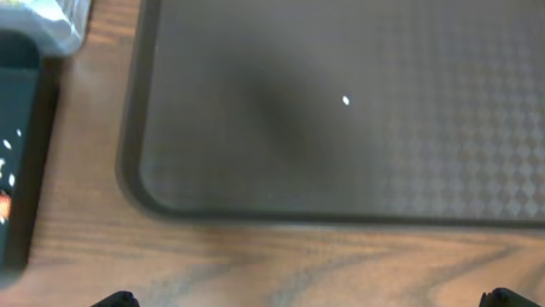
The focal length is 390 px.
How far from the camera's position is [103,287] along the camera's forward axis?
28.4 centimetres

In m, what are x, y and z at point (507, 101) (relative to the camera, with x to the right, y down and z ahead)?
(0.224, -0.050, 0.348)

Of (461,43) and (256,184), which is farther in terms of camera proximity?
(461,43)

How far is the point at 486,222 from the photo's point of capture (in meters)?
0.31

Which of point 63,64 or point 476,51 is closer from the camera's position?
point 63,64

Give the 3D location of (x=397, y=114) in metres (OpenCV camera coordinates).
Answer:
(0.112, -0.035, 0.336)

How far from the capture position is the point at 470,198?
31.7cm

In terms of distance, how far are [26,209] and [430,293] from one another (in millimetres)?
308

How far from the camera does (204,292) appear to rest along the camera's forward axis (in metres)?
0.29

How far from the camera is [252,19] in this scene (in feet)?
1.17

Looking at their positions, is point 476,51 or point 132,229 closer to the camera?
point 132,229

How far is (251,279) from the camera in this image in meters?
0.29

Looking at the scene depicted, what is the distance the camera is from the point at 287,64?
344 mm

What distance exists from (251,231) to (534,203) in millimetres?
251

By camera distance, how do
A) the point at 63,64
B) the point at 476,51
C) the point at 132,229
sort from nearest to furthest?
1. the point at 132,229
2. the point at 63,64
3. the point at 476,51

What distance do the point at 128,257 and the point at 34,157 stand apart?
9.8 centimetres

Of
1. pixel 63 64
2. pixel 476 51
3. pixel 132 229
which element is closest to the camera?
pixel 132 229

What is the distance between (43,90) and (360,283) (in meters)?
0.28

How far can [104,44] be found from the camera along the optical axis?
0.34m

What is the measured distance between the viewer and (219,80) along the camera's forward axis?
0.34m

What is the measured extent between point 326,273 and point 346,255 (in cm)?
2.2

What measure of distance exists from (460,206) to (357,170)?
0.312 ft

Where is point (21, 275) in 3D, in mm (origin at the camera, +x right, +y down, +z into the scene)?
(-176, 87, 283)
